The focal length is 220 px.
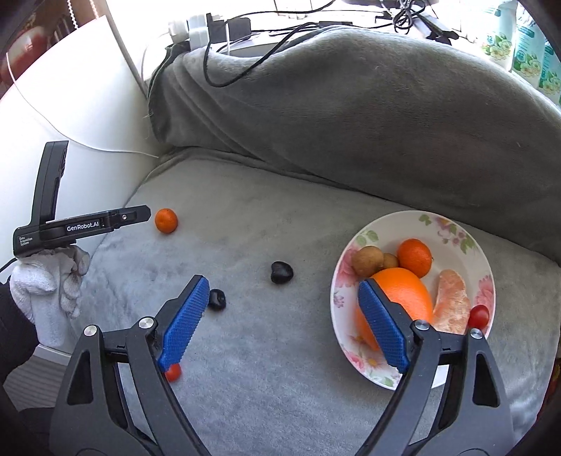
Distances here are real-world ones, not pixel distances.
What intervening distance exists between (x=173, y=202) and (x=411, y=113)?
361mm

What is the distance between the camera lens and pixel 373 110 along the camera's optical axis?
160 mm

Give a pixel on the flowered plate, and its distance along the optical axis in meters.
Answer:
[385, 224], 0.208 meters

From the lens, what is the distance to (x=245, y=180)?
32.7 cm

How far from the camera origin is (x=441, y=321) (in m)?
0.14

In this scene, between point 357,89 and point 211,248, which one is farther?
point 211,248

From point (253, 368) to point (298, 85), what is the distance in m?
0.28

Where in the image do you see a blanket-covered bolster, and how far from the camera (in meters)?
(350, 122), 0.181 meters

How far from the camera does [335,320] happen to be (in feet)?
0.54

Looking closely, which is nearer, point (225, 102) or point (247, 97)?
point (247, 97)

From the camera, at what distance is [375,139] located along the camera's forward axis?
0.19m

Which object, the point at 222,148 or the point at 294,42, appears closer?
the point at 294,42

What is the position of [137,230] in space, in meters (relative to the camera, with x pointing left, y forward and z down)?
(0.255, 0.321, 0.017)

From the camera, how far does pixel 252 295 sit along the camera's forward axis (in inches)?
8.81

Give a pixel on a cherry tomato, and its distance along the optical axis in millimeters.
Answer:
[173,373], 165 millimeters

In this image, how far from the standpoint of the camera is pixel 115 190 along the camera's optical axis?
0.35 meters

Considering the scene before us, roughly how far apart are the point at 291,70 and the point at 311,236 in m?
0.18

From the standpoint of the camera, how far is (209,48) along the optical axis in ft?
0.62

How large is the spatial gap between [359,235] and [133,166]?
45.0 centimetres

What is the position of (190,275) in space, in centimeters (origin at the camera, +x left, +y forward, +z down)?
(11.6, 25.3, 6.9)
